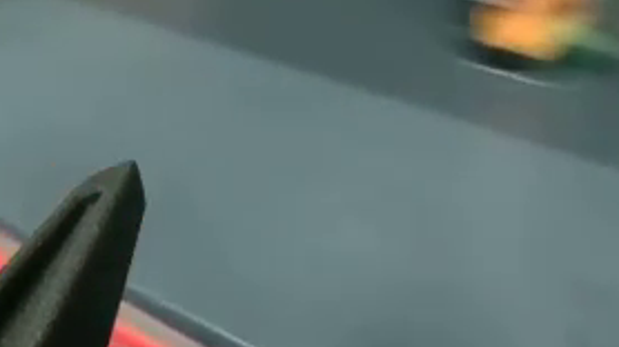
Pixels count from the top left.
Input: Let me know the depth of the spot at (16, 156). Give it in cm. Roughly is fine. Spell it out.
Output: thirty centimetres
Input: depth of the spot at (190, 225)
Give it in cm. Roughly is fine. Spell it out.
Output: twenty-six centimetres
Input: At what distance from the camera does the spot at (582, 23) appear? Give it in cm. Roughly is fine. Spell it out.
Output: thirty-two centimetres
